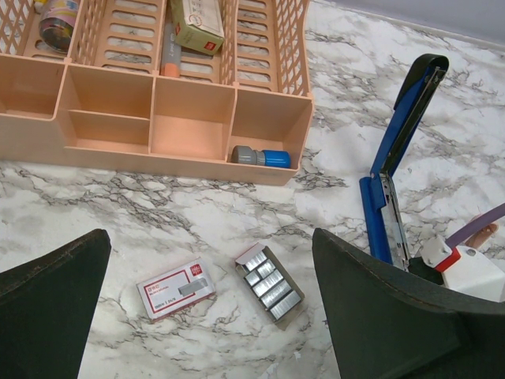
### the red-and-white box at (177, 288) or the organizer at (119, 104) closer to fingers
The red-and-white box.

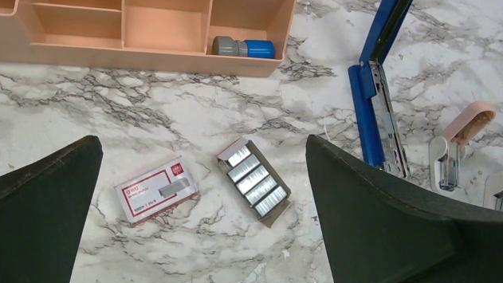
### the red-and-white box at (165, 186) or the organizer at (41, 5) closer to fingers
The red-and-white box.

